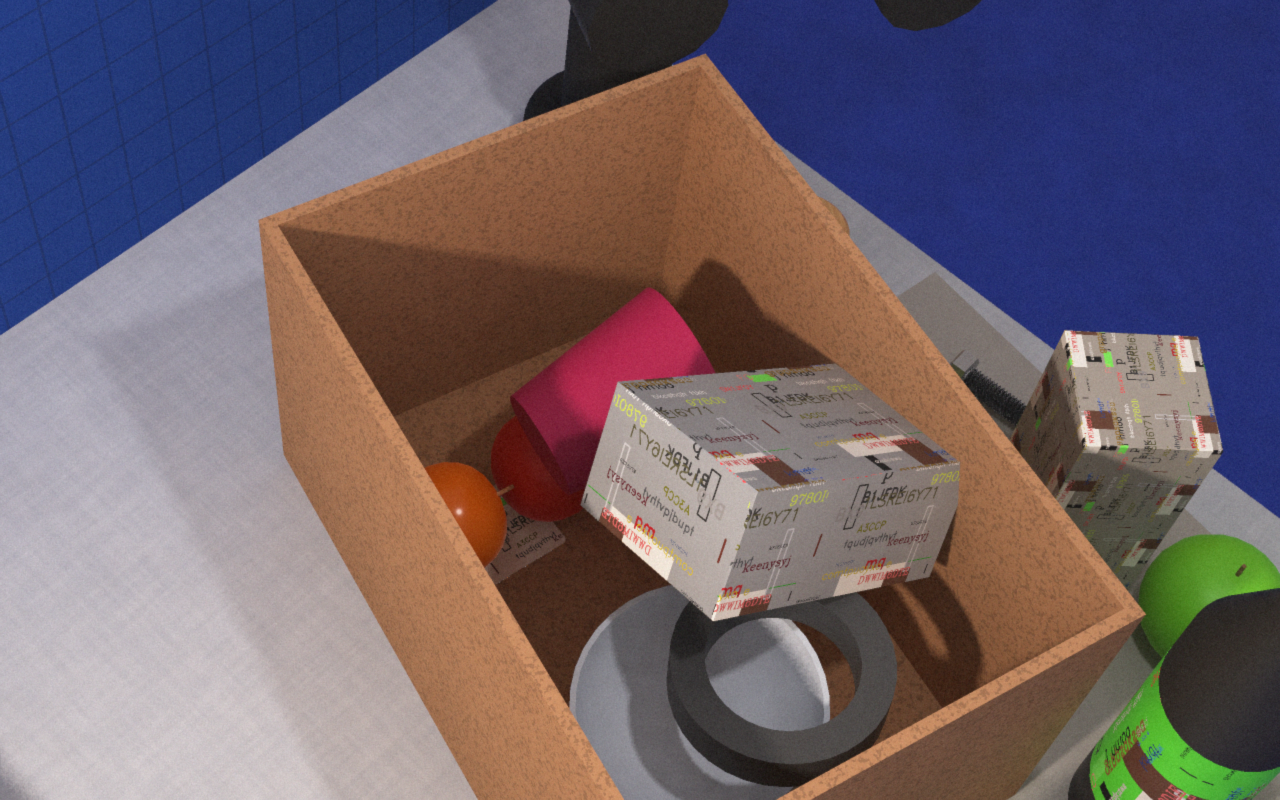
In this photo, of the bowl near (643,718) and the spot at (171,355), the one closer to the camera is the bowl near (643,718).
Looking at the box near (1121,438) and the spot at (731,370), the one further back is the spot at (731,370).
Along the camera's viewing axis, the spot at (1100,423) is 934 mm out.
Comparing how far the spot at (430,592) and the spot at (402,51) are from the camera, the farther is the spot at (402,51).
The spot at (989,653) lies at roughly 974 mm from the camera.
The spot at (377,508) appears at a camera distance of 932 mm.
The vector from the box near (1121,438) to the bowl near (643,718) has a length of 278 mm.
